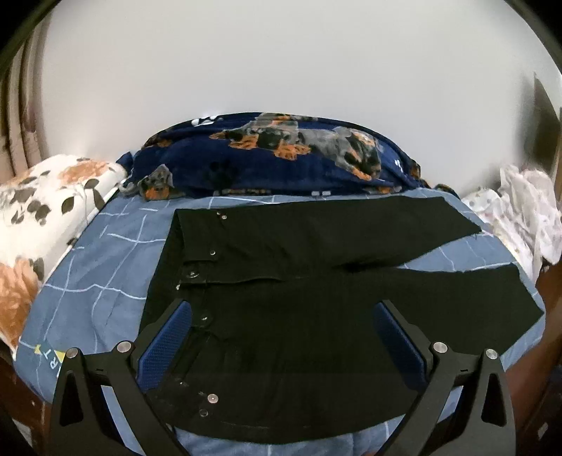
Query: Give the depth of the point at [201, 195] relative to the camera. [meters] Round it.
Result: 0.47 m
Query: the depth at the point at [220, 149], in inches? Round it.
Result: 18 in
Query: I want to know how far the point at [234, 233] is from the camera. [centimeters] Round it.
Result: 36 cm
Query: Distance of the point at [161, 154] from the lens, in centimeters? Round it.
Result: 49 cm
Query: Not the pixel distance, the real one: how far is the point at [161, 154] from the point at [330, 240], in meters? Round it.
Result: 0.49 m
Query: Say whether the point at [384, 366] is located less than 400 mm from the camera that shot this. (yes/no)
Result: yes
